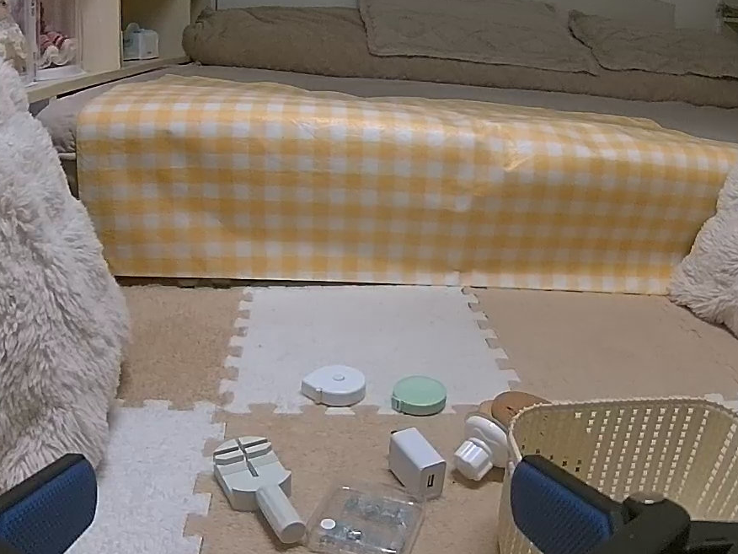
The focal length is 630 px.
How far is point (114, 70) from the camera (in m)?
1.077
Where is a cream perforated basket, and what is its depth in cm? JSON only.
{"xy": [719, 465], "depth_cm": 38.2}
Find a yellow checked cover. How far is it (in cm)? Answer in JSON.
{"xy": [200, 175], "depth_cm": 76.4}
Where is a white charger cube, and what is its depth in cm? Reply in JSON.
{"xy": [414, 461], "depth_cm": 44.7}
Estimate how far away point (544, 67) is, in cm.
170.8
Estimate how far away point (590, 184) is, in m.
0.740
